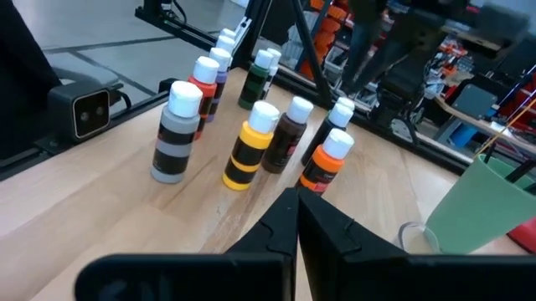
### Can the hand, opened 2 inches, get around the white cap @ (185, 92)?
Yes

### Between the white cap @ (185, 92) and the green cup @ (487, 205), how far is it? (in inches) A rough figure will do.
14 inches

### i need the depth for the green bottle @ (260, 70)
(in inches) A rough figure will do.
18 inches

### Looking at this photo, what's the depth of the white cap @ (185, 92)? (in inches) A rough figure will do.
9 inches

